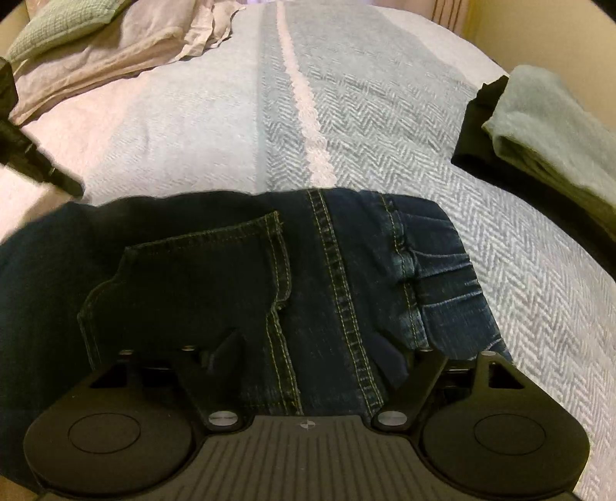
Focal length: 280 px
**Question:** Which is closer to the camera if you compare the spot at pixel (266, 38) and the spot at pixel (316, 19)?
[a] the spot at pixel (266, 38)
[b] the spot at pixel (316, 19)
**Answer:** [a] the spot at pixel (266, 38)

**Question:** Looking at this photo, what's the depth of the spot at pixel (233, 122)?
[a] 19 centimeters
[b] 29 centimeters
**Answer:** [b] 29 centimeters

**Question:** What depth would a depth sensor at the camera report for the spot at pixel (112, 195)?
[a] 10 centimeters
[b] 24 centimeters
[c] 35 centimeters
[d] 16 centimeters
**Answer:** [b] 24 centimeters

**Question:** Please identify which of the spot at pixel (191, 29) and the spot at pixel (399, 85) is nearest the camera.
[a] the spot at pixel (399, 85)
[b] the spot at pixel (191, 29)
**Answer:** [a] the spot at pixel (399, 85)

